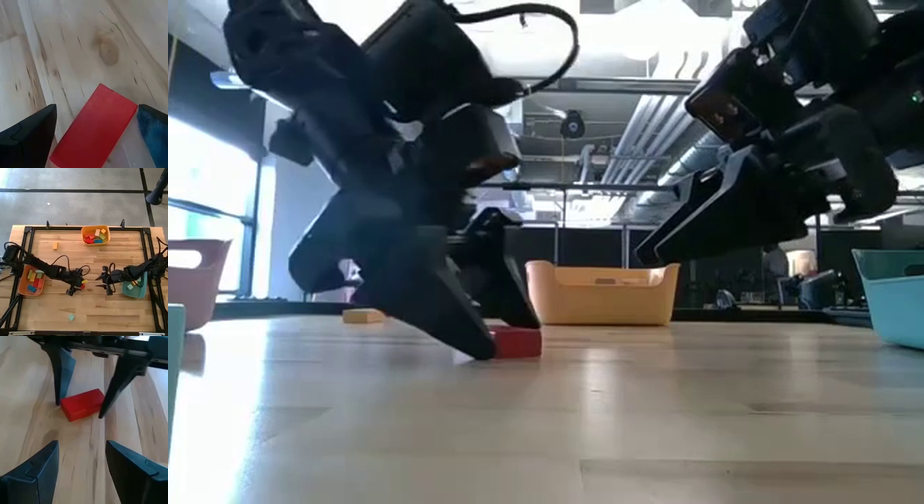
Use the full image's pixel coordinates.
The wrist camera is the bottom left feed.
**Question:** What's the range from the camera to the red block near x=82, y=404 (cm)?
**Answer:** 20.2

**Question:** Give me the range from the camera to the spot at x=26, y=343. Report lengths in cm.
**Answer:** 31.3

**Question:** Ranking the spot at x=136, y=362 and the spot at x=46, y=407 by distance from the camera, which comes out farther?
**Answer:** spot at x=46, y=407

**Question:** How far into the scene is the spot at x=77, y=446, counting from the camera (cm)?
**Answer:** 17.8

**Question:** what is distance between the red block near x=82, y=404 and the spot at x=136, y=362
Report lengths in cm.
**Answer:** 8.0

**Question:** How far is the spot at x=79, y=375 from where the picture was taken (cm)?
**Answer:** 26.5

